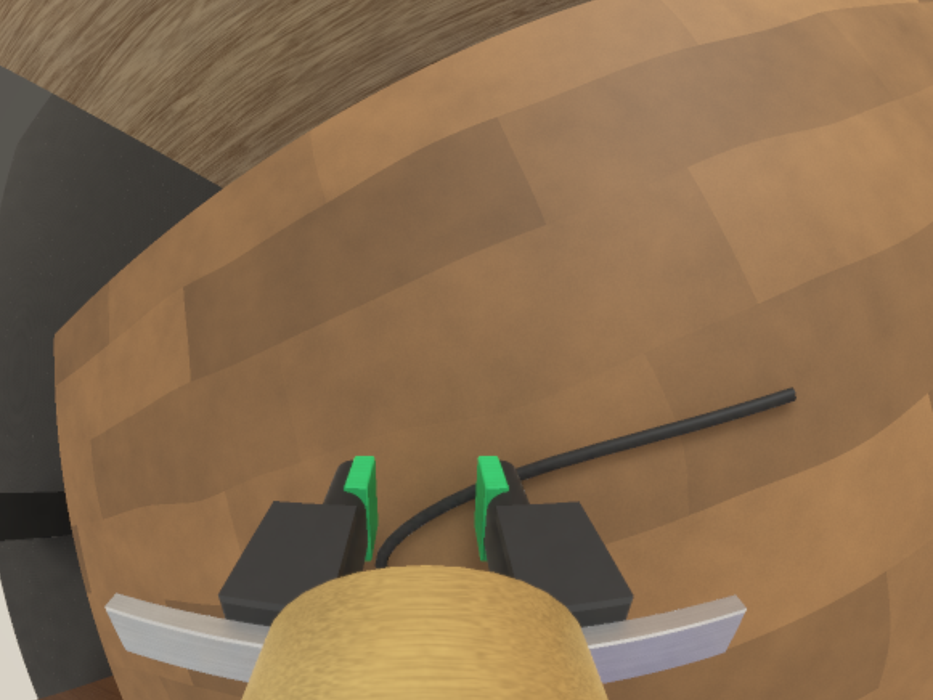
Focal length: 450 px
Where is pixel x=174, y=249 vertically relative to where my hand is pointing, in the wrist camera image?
8.4cm up
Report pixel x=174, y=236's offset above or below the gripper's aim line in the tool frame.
9.2cm up
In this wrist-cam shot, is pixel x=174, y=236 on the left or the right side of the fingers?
left
